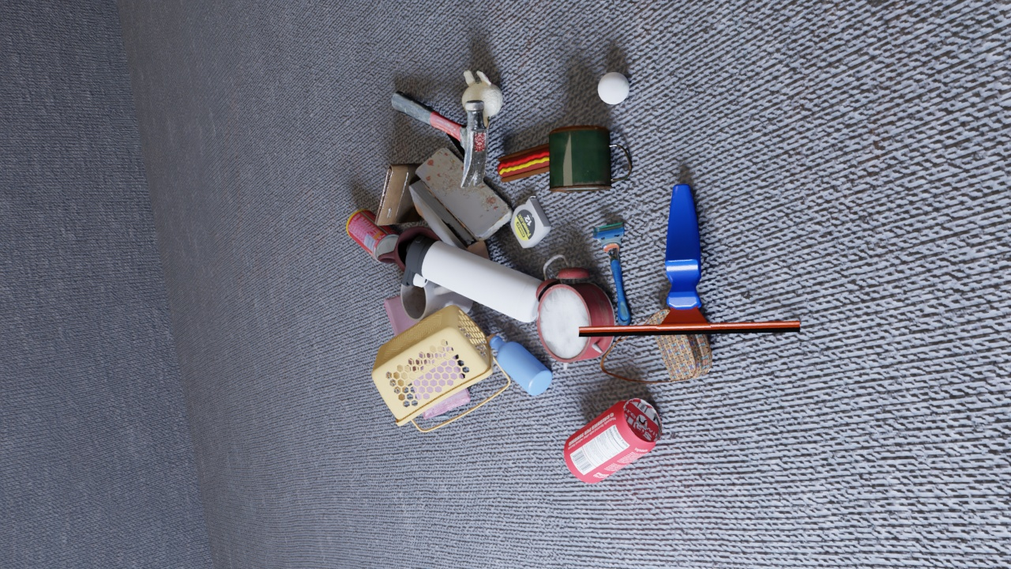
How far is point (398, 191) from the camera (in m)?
1.28
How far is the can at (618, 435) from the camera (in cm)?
98.4
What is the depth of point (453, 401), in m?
1.28
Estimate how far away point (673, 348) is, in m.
0.93
